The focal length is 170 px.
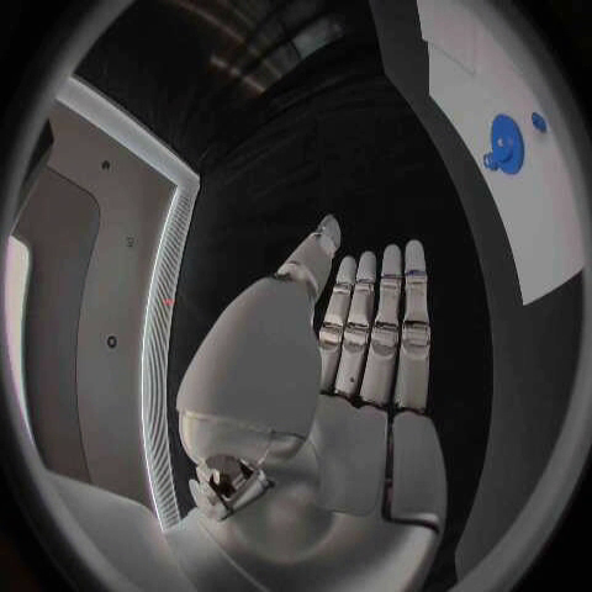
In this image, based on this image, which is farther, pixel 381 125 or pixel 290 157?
pixel 290 157

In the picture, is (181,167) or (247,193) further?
(181,167)

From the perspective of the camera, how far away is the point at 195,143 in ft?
3.678

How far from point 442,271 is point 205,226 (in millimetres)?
1367

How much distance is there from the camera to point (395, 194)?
50.6 cm

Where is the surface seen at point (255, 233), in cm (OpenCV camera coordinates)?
(-21.4, -25.5, 80.3)

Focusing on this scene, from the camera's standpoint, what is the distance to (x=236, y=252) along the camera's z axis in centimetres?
85.2

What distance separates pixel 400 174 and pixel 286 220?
505 millimetres

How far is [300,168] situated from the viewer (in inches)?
29.35

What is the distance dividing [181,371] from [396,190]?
4.701 feet

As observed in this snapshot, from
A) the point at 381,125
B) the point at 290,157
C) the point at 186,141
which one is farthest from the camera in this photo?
the point at 186,141

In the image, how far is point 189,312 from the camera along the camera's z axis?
990 millimetres

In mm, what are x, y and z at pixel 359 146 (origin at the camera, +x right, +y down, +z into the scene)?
(276, -545, 607)

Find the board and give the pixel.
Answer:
(474, 56)

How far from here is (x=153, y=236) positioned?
3.243ft

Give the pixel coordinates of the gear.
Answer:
(503,141)

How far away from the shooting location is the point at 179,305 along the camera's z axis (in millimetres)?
1087

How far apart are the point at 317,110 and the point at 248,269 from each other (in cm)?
88.1

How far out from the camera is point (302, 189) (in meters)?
0.715
